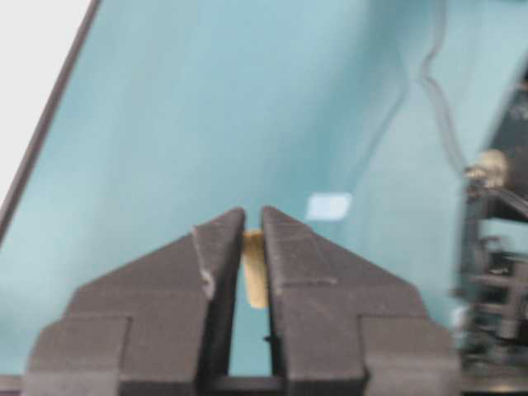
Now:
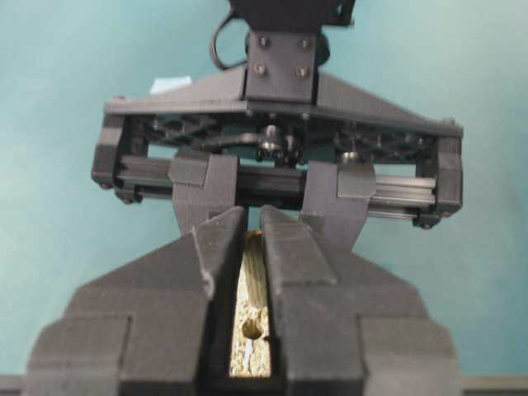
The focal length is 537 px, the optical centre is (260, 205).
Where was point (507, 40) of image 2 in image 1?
out of view
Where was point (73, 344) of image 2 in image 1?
on the gripper
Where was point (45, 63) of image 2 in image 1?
[183, 164]
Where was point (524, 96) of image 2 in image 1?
out of view
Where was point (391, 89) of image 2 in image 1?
out of view
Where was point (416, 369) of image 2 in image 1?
on the gripper
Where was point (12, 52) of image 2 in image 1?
[143, 141]
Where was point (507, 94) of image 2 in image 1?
out of view
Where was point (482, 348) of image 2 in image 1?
out of view
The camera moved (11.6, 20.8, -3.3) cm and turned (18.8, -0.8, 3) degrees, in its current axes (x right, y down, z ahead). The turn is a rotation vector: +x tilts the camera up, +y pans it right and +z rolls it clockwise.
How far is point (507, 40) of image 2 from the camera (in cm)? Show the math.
Match in image 1: out of view, so can't triangulate
Depth by eye ≈ 41.1 cm
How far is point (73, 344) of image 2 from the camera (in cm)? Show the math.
Match in image 1: it moves with the camera, so can't triangulate
Depth by eye ≈ 7.9 cm
